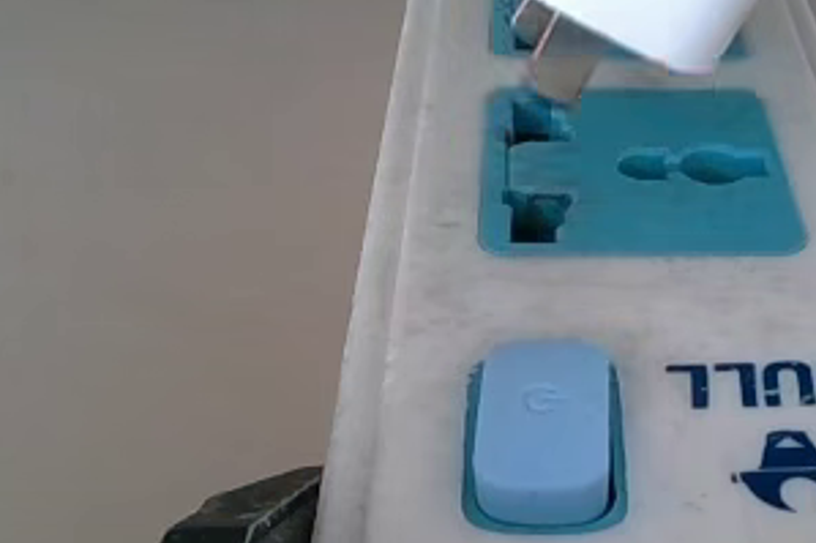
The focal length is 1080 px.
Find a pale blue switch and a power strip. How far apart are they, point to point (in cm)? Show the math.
Pale blue switch: at (541, 424), depth ≈ 8.3 cm
Power strip: at (669, 533), depth ≈ 8.0 cm
Difference in the image plane ≈ 1.3 cm
Depth difference = 8.3 − 8.0 = 0.3 cm
Distance = √(difference in the image plane² + depth difference²) = √(1.3² + 0.3²) = 1.3 cm
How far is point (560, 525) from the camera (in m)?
0.08
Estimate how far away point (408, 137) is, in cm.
12.1
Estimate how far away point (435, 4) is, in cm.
14.0
